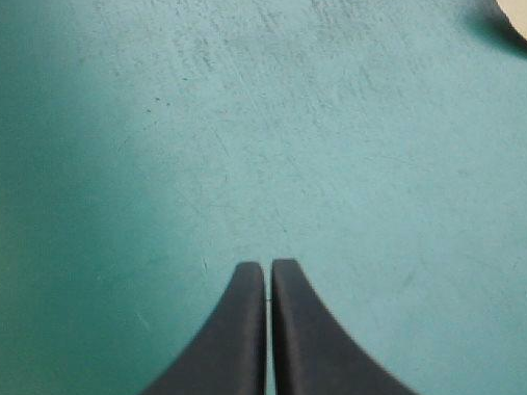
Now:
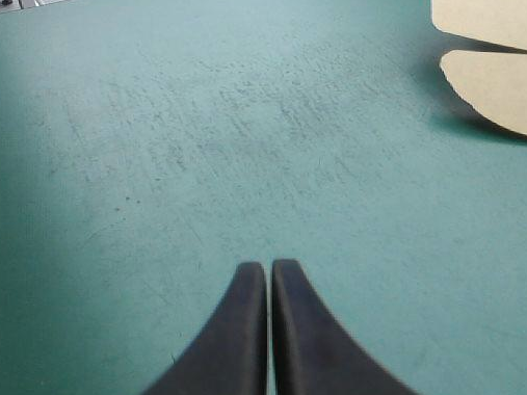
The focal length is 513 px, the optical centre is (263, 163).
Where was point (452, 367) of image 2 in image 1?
[433, 289]
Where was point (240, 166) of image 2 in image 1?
[266, 70]
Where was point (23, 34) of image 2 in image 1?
out of view
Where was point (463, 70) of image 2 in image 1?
out of view
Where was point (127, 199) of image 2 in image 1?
[157, 99]
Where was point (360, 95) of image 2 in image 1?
out of view
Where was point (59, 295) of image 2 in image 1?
[103, 197]
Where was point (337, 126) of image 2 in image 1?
[366, 26]
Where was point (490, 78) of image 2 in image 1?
out of view
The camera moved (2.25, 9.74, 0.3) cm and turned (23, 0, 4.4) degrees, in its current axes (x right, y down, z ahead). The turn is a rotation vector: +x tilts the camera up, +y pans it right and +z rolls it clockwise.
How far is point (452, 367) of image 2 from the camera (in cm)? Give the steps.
Match in image 1: (433, 289)
Lens distortion: small
Without the rotation = (433, 289) rotated by (-23, 0, -4.4) degrees = (488, 528)
Parallax in y = 528 - 367 = 161 px
Pixels from centre = 528 - 163 = 365 px
Depth = (focal length * move down - pixels from centre * move ahead) / parallax = (513 * 9.74 - 365 * 0.3) / 161 = (4996.62 - 109.5) / 161 = 4887.12 / 161 = 30.4 cm
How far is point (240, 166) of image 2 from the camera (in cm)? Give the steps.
Match in image 1: (266, 70)
Lens distortion: small
Without the rotation = (266, 70) rotated by (-23, 0, -4.4) degrees = (267, 279)
Parallax in y = 279 - 166 = 113 px
Pixels from centre = 279 - 163 = 116 px
Depth = (focal length * move down - pixels from centre * move ahead) / parallax = (513 * 9.74 - 116 * 0.3) / 113 = (4996.62 - 34.8) / 113 = 4961.82 / 113 = 43.9 cm
